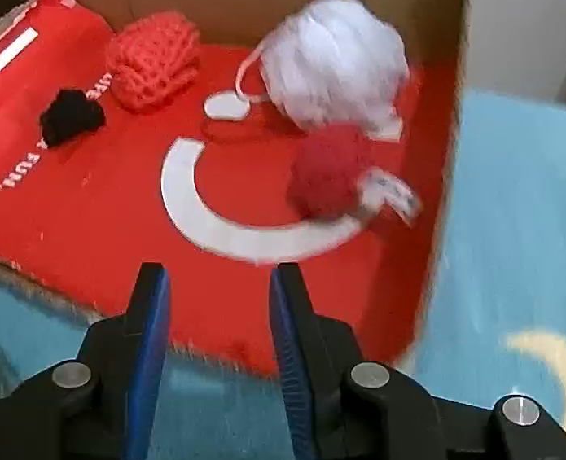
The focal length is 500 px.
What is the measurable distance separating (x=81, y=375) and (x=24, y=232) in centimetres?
23.4

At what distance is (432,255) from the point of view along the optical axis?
0.529ft

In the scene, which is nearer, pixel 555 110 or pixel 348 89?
pixel 348 89

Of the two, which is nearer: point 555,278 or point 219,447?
point 219,447

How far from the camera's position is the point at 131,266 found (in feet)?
0.84

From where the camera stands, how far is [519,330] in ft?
0.71

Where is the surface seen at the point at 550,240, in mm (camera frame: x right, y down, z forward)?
(145, 11, 246)

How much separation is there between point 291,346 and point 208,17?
344 mm

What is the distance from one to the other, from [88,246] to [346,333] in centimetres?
20.4

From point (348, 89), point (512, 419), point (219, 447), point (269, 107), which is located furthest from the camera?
point (269, 107)

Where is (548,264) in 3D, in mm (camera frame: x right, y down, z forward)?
(138, 22, 236)

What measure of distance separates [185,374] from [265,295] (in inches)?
2.11

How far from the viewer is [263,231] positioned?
10.39 inches

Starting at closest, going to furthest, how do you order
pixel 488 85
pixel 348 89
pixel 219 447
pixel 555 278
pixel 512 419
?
pixel 512 419 < pixel 219 447 < pixel 555 278 < pixel 348 89 < pixel 488 85

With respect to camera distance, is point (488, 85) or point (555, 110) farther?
point (488, 85)

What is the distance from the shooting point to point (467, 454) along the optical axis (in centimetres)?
7.2

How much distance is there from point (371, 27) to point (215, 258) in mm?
161

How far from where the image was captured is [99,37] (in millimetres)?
404

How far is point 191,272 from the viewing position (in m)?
0.25

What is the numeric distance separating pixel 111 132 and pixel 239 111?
0.09 m

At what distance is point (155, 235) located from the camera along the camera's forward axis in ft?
0.88

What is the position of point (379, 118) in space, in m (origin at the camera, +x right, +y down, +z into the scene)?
(0.060, -0.066, 0.299)

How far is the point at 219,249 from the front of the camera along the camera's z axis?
0.848ft
